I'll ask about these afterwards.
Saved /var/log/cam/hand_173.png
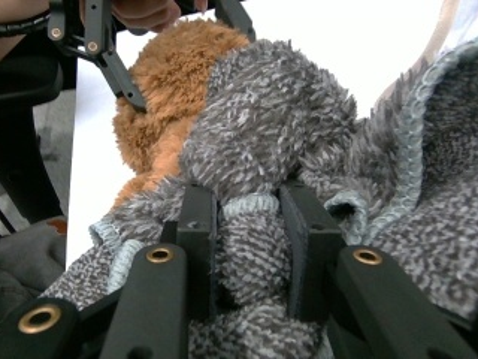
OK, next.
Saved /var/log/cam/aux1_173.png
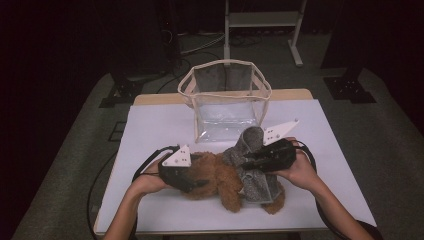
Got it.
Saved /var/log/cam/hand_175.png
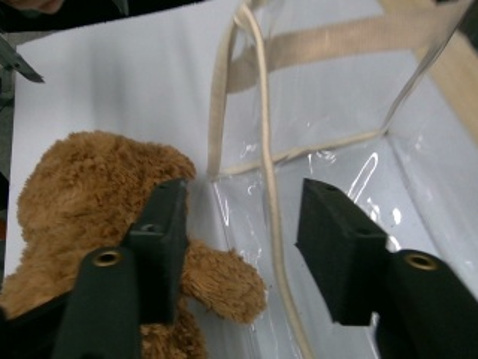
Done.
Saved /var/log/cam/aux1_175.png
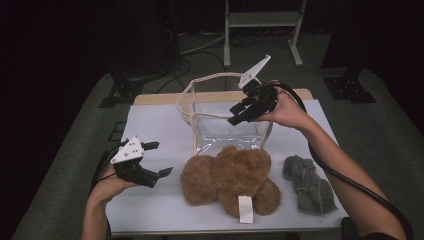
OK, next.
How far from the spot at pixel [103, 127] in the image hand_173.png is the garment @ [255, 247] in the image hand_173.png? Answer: 300 millimeters.
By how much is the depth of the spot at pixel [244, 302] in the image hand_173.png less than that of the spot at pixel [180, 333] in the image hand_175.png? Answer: 112 millimeters.
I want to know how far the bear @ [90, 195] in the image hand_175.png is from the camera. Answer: 209 millimeters.
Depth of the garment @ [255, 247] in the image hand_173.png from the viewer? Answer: 82 millimeters.
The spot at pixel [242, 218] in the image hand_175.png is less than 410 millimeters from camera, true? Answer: Yes.
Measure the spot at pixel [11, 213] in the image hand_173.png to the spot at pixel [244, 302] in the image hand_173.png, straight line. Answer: 1371 millimeters.
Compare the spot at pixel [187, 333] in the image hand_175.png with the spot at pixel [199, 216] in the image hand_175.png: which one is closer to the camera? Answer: The spot at pixel [187, 333] in the image hand_175.png.
